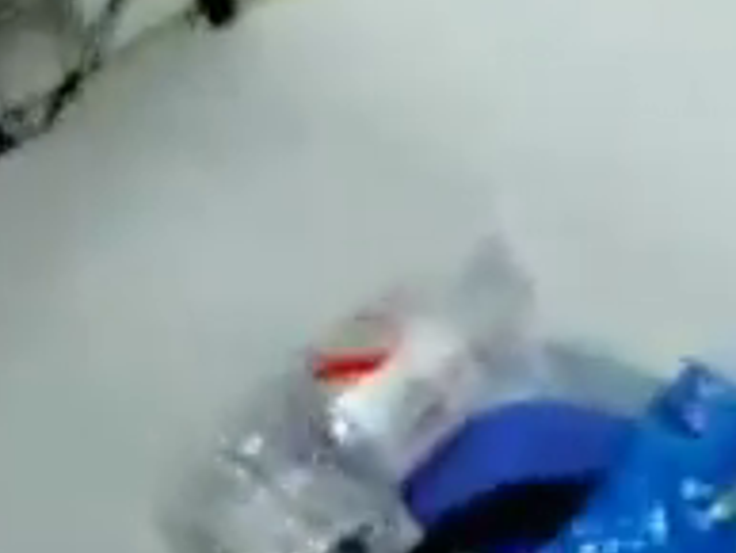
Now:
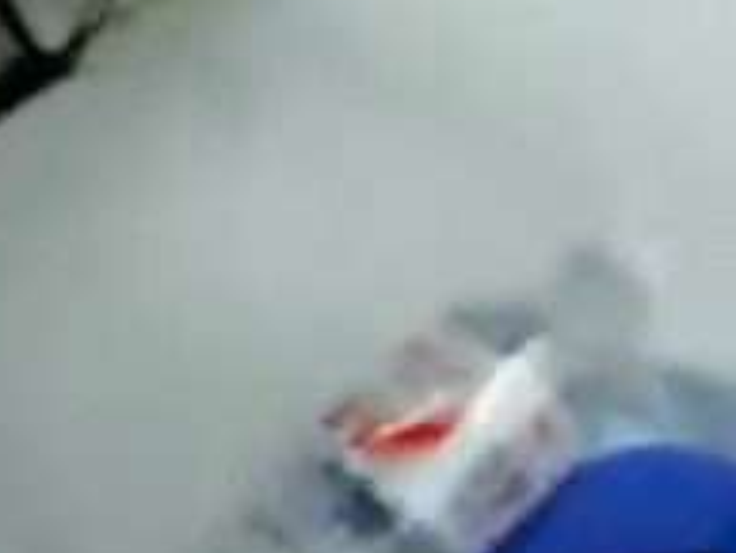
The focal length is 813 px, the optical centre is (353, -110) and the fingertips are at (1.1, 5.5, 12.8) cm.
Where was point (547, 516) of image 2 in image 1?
[458, 447]
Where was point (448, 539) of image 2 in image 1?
[387, 458]
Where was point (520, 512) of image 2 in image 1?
[437, 442]
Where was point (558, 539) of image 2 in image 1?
[470, 464]
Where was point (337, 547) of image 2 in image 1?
[300, 471]
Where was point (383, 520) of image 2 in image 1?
[334, 452]
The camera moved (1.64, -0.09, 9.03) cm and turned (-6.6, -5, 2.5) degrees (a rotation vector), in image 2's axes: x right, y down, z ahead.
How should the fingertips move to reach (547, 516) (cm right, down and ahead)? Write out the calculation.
In image 1: (458, 447)
Lens distortion: too large to triangulate
Estimated depth ≈ 17.5 cm
Right of the camera ≈ 5.5 cm
Down from the camera ≈ 17.8 cm
Offset = (right, down, depth) - fingertips = (5.5, 17.8, 17.5) - (1.1, 5.5, 12.8) = (4.4, 12.3, 4.7) cm
Would closing now pinch that exact spot? no
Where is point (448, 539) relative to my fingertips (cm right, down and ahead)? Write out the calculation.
In image 1: (387, 458)
Lens distortion: too large to triangulate
Estimated depth ≈ 15.6 cm
Right of the camera ≈ 2.4 cm
Down from the camera ≈ 16.5 cm
Offset = (right, down, depth) - fingertips = (2.4, 16.5, 15.6) - (1.1, 5.5, 12.8) = (1.3, 11.0, 2.8) cm
Would closing now pinch that exact spot? no
